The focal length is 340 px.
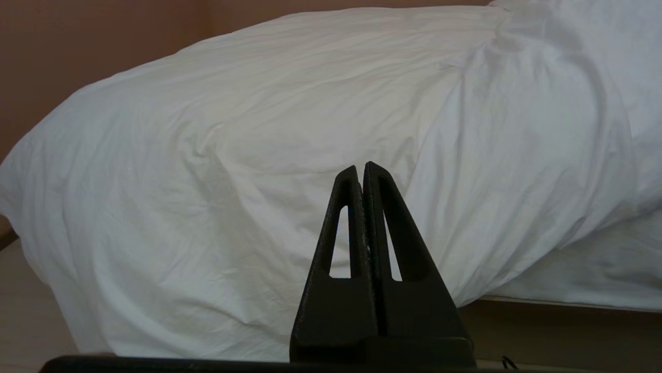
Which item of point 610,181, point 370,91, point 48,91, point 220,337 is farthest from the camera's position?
point 48,91

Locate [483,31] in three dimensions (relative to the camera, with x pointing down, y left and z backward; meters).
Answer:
(-0.488, -0.459, -1.015)

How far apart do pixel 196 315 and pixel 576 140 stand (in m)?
0.549

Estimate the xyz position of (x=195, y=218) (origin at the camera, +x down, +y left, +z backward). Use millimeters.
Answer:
(42, 208, -499)

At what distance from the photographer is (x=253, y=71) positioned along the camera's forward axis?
0.698 meters

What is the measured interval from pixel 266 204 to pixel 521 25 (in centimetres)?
57.1

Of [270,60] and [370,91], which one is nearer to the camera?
[370,91]

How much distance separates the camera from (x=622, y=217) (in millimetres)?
405

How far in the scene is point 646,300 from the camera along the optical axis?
0.498m

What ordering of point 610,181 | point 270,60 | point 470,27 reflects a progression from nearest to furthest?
1. point 610,181
2. point 270,60
3. point 470,27

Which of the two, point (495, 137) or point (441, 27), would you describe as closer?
point (495, 137)

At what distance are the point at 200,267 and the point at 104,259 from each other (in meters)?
0.149

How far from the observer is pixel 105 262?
490 mm

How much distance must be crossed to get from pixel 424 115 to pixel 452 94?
7.6 centimetres

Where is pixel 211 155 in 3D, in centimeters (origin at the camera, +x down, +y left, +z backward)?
(-5.2, 18.2, -49.4)

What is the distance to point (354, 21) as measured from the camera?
135.2 centimetres

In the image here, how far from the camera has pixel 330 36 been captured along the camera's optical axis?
40.90 inches

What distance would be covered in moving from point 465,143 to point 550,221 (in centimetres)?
13.8

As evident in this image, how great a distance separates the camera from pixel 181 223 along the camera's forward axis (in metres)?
0.494

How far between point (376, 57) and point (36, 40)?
1.465 m

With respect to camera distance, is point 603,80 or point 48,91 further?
point 48,91

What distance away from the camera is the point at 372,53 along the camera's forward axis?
2.698 ft

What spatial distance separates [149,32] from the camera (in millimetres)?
1985
